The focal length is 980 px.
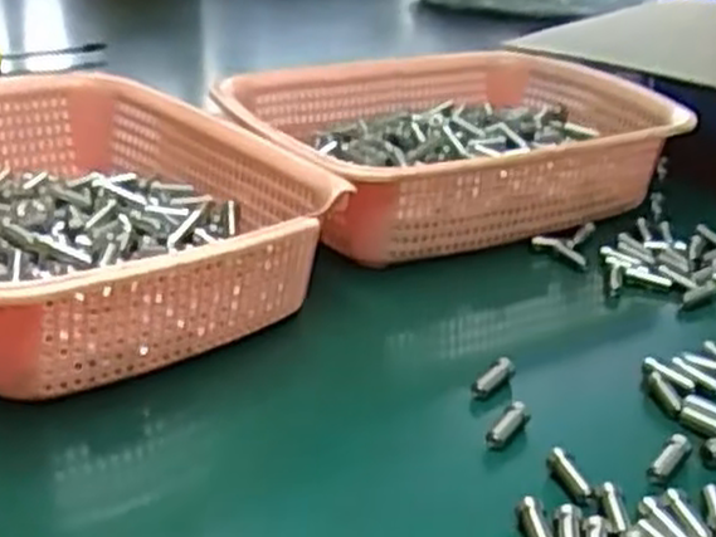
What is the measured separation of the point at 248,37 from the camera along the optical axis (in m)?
1.42

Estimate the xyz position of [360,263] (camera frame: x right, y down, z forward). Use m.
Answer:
(0.002, -0.003, 0.589)

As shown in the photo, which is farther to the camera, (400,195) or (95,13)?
(95,13)

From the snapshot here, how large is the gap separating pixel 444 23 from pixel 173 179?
76.4 cm

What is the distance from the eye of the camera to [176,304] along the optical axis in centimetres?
44.8

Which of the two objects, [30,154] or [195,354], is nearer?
[195,354]

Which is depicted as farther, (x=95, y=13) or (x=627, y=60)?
(x=95, y=13)

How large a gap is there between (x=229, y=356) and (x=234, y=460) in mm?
55

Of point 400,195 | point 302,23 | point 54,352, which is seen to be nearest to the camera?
point 54,352

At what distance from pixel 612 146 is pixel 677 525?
302 mm

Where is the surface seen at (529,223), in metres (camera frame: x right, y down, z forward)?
(0.108, -0.029, 0.613)

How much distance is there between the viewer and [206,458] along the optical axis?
0.47 meters

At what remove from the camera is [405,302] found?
1.922ft

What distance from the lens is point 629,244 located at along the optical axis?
616 millimetres

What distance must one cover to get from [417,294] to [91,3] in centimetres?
102.9

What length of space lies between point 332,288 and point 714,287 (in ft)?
0.74

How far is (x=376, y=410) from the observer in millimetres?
508

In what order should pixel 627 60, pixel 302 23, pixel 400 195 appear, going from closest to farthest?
pixel 400 195
pixel 627 60
pixel 302 23

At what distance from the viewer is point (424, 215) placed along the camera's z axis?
570 millimetres

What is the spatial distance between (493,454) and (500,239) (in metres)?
0.21

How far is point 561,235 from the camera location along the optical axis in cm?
63.6

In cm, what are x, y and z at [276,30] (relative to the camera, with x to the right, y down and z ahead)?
(-11.7, -34.0, 140.5)

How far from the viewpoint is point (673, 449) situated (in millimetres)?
423
